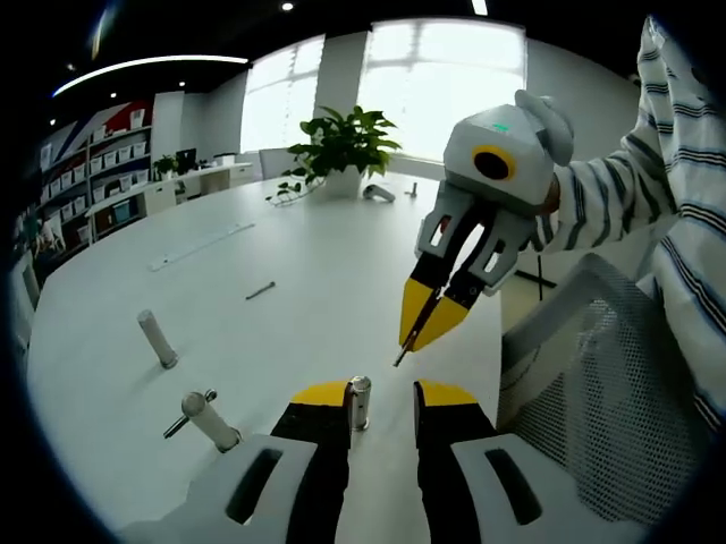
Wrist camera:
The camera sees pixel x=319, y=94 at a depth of 89.9 inches.
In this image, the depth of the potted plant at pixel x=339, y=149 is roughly 29.7 inches.
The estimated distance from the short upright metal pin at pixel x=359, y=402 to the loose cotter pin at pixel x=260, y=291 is 9.1 inches.
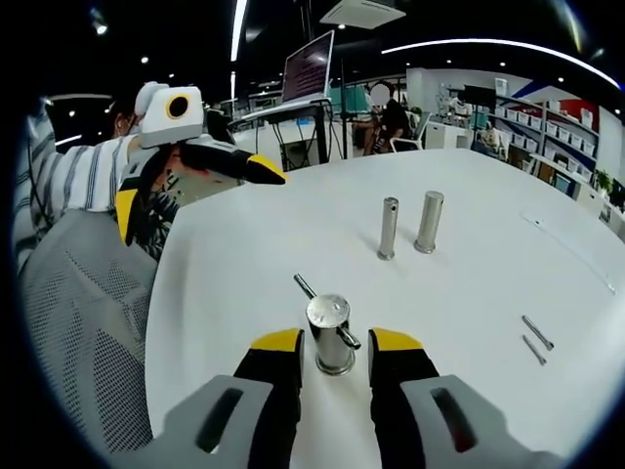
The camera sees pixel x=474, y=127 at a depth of 100.5 inches.
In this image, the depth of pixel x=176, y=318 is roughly 5.9 inches.
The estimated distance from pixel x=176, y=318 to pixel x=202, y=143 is 7.3 inches.
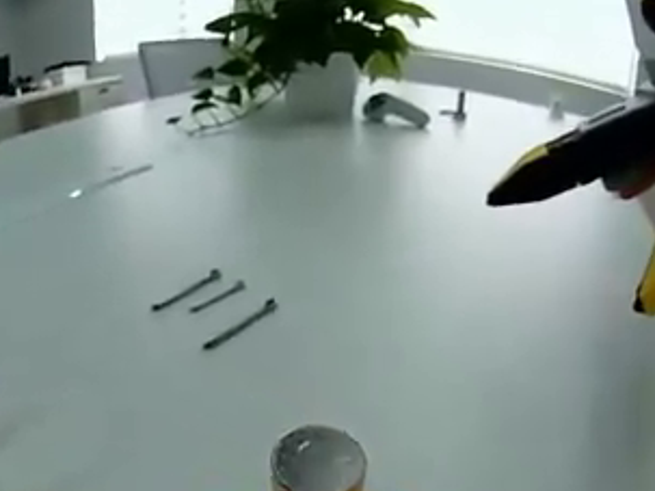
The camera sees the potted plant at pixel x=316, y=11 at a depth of 29.5 inches.
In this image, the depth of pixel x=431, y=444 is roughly 6.5 inches.
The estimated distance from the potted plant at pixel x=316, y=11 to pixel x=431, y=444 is 30.3 inches.
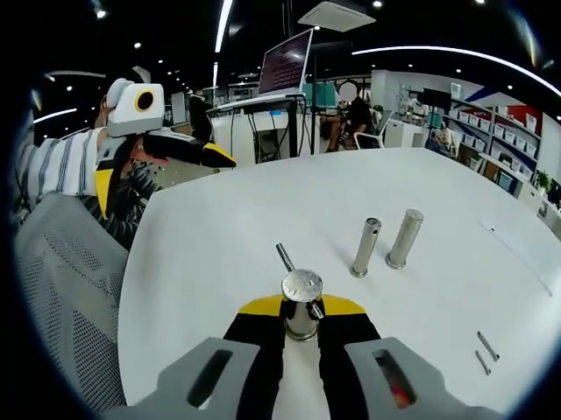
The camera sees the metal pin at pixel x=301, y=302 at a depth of 3.2 inches.
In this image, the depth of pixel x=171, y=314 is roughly 5.0 inches.
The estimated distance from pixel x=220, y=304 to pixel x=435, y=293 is 8.3 inches.
